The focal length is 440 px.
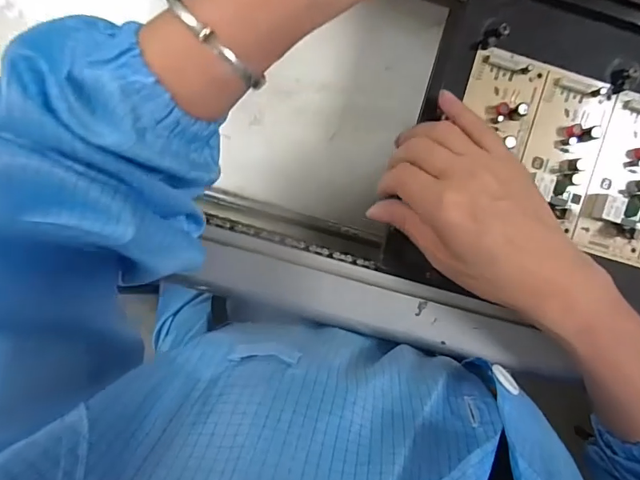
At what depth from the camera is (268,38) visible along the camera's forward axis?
232mm

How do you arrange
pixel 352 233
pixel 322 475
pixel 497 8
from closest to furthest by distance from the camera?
pixel 322 475 < pixel 497 8 < pixel 352 233

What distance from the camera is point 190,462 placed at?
196 mm

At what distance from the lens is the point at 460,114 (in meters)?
0.284

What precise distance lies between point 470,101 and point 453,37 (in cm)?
4.7

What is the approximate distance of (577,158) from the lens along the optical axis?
12.23 inches

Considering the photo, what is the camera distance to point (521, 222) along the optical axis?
24.2 cm

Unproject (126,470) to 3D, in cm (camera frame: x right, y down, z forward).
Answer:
(-7.4, 9.0, 18.8)

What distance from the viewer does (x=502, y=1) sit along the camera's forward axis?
0.989 ft

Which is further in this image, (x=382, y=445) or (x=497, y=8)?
(x=497, y=8)

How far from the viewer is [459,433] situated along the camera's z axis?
0.229 meters

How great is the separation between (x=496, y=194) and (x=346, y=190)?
0.667 feet

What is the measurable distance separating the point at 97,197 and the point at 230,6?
114mm

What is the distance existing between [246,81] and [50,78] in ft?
0.282

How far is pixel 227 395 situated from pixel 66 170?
0.132m

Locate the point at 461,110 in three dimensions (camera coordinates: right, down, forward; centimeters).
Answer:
(9.5, -8.7, 28.5)

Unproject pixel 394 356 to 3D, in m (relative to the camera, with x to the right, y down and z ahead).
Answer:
(0.052, 0.078, 0.297)

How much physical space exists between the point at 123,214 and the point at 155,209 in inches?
0.94

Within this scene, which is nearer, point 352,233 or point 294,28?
point 294,28

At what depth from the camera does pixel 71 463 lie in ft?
0.563

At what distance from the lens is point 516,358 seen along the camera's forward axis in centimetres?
32.8

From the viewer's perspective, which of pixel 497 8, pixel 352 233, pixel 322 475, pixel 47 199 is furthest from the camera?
pixel 352 233
